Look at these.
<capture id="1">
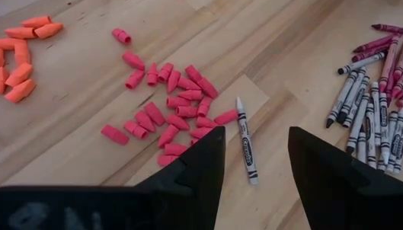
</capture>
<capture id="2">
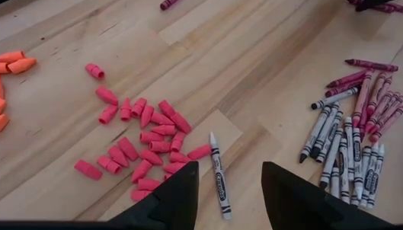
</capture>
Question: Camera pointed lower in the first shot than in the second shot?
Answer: yes

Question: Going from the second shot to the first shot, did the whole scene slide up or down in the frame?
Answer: up

